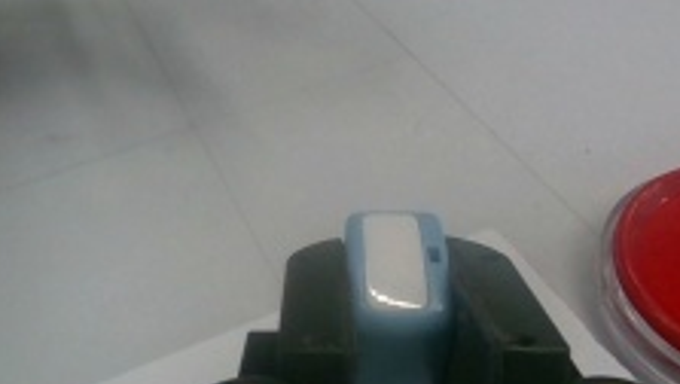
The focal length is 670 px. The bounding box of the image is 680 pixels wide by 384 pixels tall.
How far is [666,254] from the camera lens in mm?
176

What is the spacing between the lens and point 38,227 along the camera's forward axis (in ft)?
0.716

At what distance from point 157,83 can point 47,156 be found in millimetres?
54

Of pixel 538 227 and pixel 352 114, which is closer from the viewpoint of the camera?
pixel 538 227

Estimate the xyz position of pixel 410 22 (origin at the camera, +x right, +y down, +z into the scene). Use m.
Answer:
(0.030, -0.072, 0.294)

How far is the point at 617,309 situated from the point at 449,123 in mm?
96

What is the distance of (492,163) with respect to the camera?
22.6 cm

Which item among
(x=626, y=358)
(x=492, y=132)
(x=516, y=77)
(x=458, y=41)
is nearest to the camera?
(x=626, y=358)

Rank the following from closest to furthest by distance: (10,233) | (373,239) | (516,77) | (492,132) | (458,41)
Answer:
(373,239), (10,233), (492,132), (516,77), (458,41)

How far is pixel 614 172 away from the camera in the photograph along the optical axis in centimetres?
21.9

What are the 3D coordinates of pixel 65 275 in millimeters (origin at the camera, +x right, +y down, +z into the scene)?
(-85, 26, 202)

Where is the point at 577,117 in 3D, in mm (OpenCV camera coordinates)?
(85, -26, 240)

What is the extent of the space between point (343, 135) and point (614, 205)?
9.6 cm

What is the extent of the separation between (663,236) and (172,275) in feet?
0.462

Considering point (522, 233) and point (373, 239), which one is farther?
point (522, 233)

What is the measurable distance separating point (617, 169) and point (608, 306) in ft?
0.200

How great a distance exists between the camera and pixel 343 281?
0.291ft

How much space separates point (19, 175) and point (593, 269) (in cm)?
19.6

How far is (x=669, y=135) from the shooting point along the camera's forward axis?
9.04 inches

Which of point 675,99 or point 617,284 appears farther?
point 675,99

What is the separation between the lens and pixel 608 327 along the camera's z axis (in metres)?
0.175

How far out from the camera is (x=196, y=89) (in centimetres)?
26.9

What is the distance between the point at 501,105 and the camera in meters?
0.248
